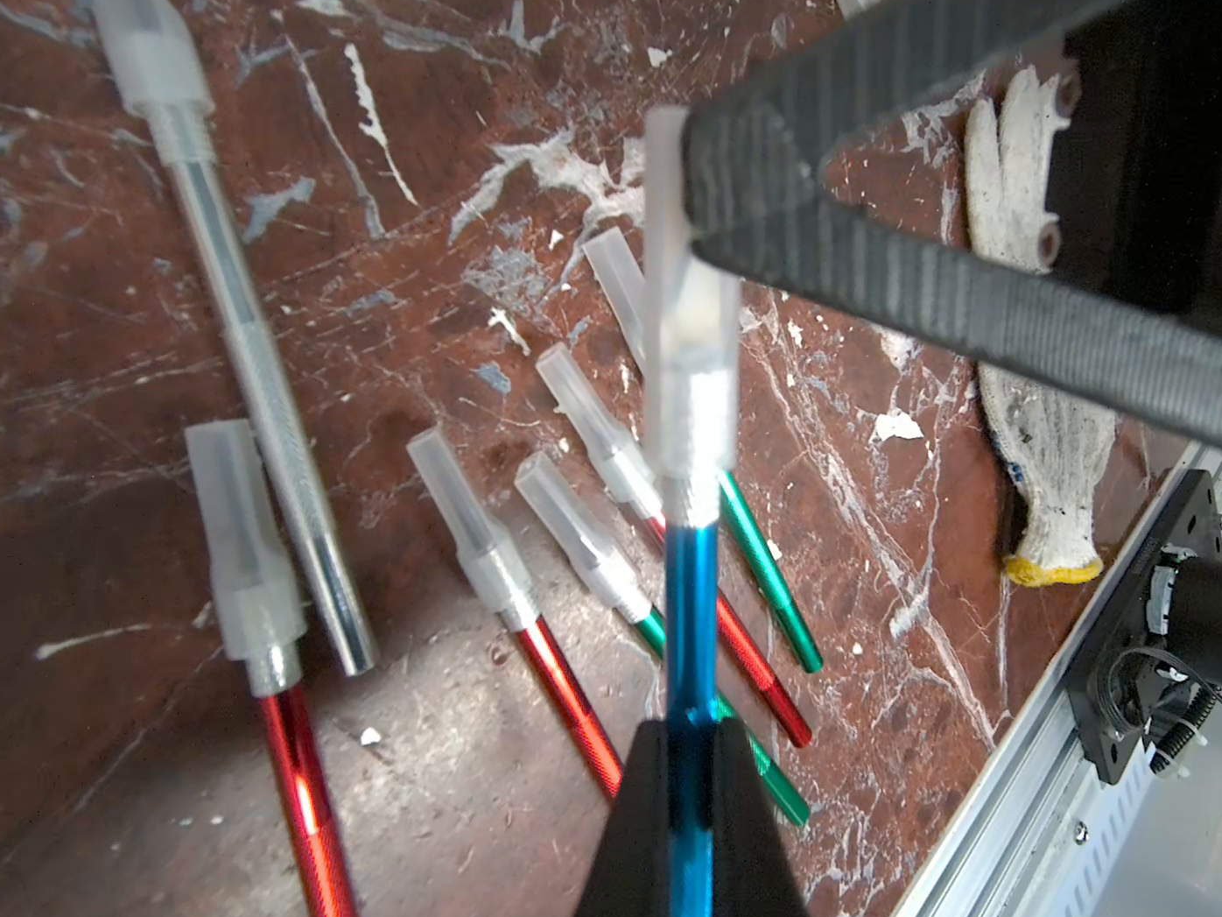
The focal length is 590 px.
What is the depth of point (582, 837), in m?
0.153
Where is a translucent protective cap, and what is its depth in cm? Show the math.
Position in the image: (597, 558)
Edges: (525, 460), (640, 619)
Span in the image = √((640 - 525)² + (619 - 460)²) = 196 px
Physical span ≈ 4.9 cm
Depth = focal length · physical span / span in the image = 590 · 4.9 / 196 = 14.8 cm
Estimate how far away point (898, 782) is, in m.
0.224
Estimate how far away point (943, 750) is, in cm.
24.0
